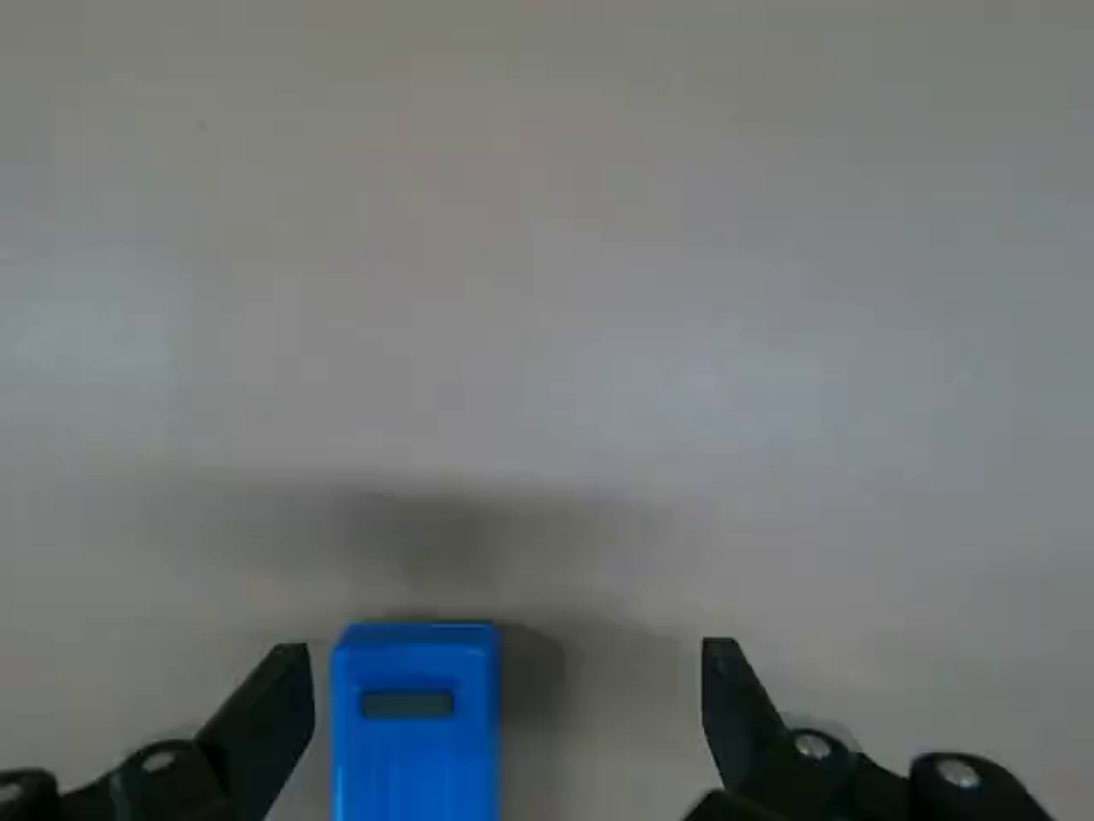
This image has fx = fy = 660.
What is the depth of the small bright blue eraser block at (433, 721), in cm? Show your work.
Actual span ≈ 5.3 cm
Edge pixels: (330, 721), (498, 721)
Apparent span = 498 − 330 = 168 px
Distance = focal length × actual span ÷ apparent span = 660 × 5.3 ÷ 168 = 20.8 cm
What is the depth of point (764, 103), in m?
0.249
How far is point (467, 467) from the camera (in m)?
0.248
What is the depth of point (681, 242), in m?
0.248
